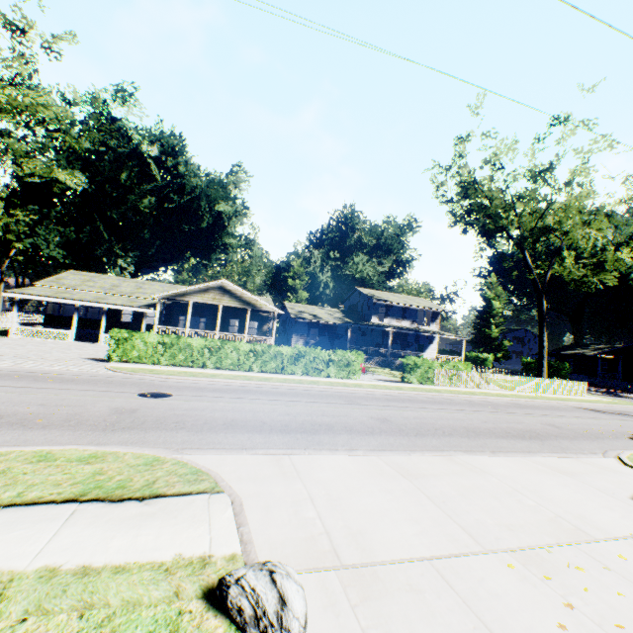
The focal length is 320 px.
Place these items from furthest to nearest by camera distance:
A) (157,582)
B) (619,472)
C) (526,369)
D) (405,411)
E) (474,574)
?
(526,369) → (405,411) → (619,472) → (474,574) → (157,582)

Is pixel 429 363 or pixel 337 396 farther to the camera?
pixel 429 363

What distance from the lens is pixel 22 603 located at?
9.09 ft

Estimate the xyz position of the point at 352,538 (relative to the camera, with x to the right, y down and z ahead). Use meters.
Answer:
(0.48, 2.98, 4.24)

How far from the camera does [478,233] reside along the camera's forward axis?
91.9 feet

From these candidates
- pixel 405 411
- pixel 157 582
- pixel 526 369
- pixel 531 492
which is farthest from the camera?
pixel 526 369

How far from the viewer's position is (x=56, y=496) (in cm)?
433

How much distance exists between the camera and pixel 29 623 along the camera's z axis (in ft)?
8.73

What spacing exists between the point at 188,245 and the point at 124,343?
4853cm

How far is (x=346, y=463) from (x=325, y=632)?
3926mm

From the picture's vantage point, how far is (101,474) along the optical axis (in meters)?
5.04

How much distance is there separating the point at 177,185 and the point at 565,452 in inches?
2536

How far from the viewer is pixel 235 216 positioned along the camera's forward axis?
55.4 metres

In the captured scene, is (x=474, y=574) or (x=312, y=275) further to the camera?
(x=312, y=275)

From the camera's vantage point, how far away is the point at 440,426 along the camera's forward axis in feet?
35.9

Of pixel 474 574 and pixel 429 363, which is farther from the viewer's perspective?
pixel 429 363

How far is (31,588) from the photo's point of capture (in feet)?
9.43

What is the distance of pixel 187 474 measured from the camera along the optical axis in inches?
211

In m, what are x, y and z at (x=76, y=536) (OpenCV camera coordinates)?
(-2.73, 2.50, 3.60)

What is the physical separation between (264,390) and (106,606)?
11397 mm

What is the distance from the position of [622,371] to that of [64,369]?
66139 millimetres

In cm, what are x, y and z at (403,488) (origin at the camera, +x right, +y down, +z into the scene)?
(159, 315, 580)

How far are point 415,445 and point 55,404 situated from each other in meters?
9.94
